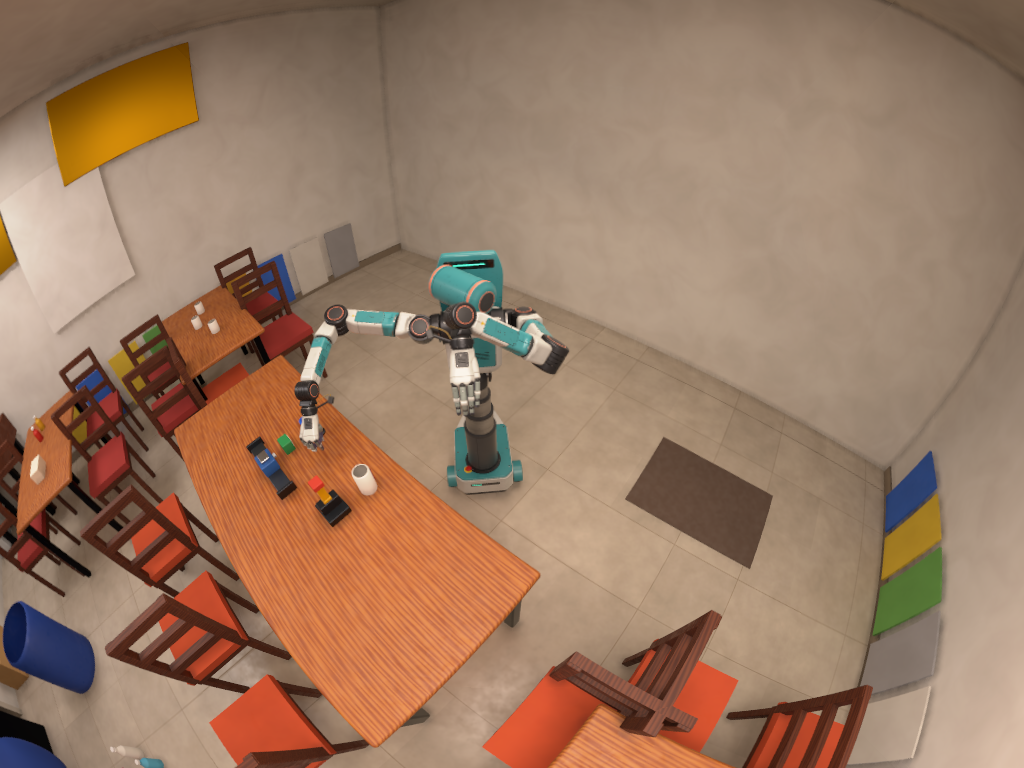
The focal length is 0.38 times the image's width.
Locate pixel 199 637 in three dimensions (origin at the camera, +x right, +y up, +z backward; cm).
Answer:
(-133.7, -108.5, -101.6)

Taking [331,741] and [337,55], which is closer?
[331,741]

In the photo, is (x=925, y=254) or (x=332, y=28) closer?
(x=925, y=254)

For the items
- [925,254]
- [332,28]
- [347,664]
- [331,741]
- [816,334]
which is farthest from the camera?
[332,28]

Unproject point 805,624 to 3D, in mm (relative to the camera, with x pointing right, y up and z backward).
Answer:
(1681, -1378, -1462)

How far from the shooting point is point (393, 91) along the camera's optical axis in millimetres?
3280

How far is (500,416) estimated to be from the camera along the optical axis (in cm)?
266.4

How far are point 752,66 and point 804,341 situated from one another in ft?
6.352

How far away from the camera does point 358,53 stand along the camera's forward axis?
2.826 meters

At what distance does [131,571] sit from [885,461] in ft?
16.543

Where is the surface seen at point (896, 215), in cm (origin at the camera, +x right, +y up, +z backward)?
(235.6, 103.3, -136.6)

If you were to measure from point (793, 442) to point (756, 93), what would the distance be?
2503 mm

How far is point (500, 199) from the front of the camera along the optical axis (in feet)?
11.064

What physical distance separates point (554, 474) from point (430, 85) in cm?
372.9

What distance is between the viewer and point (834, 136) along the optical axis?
140.2 cm

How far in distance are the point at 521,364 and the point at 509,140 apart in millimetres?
1974

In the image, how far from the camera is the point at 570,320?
3.528 metres

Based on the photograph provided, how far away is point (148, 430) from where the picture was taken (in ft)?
7.943

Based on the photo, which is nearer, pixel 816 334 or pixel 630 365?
pixel 816 334

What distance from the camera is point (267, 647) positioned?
1.238 metres

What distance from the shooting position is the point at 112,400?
6.553ft

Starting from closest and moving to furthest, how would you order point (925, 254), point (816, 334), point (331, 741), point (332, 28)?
point (331, 741) < point (925, 254) < point (816, 334) < point (332, 28)

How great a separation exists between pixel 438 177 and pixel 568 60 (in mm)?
1941
